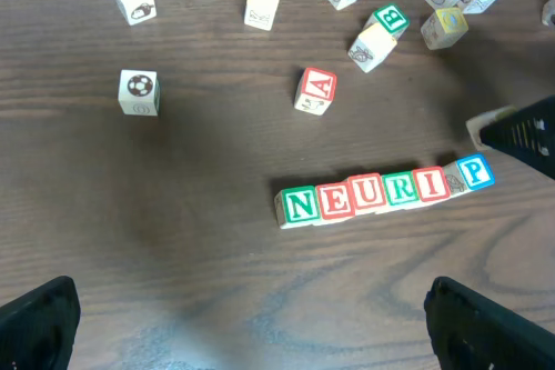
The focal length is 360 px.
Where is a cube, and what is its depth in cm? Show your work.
Pixel: (139, 88)
Endpoints: (139, 70), (139, 115)
Apparent span = 115 − 70 = 45 px
True span ≈ 3.9 cm
Depth = focal length × true span ÷ apparent span = 360 × 3.9 ÷ 45 = 31.2 cm
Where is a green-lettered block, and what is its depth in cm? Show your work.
Pixel: (296, 199)
Endpoints: (293, 187), (301, 226)
Apparent span = √((301 − 293)² + (226 − 187)²) = 40 px
True span ≈ 3.2 cm
Depth = focal length × true span ÷ apparent span = 360 × 3.2 ÷ 40 = 28.8 cm
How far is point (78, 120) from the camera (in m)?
0.325
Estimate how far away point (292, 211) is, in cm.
29.5
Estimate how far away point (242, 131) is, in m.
0.341
